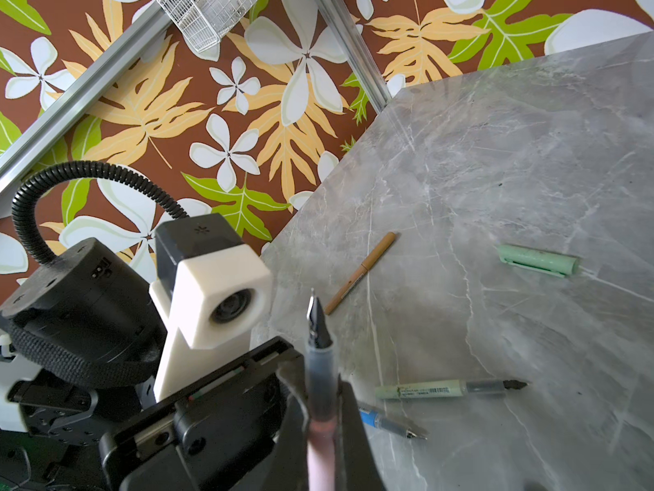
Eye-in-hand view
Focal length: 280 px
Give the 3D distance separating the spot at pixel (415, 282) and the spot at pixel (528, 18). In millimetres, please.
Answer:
About 389 mm
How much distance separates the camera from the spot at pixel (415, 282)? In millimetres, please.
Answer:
About 323 mm
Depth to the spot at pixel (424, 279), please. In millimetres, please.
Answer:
About 318 mm
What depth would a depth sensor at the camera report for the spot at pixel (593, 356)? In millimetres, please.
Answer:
About 199 mm
